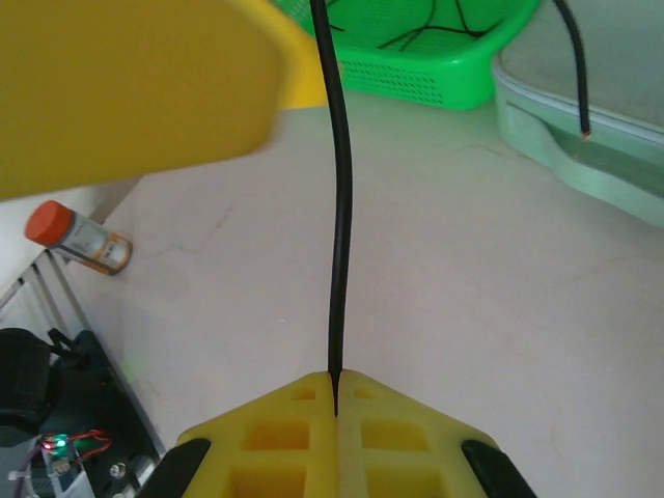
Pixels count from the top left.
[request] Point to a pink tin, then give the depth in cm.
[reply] I can't answer that: there isn't a pink tin in the photo.
[request] To grasp the orange-capped bottle, what opening width is needed? Use cm. Reply in plain English.
[reply] The width across the orange-capped bottle works out to 5.1 centimetres.
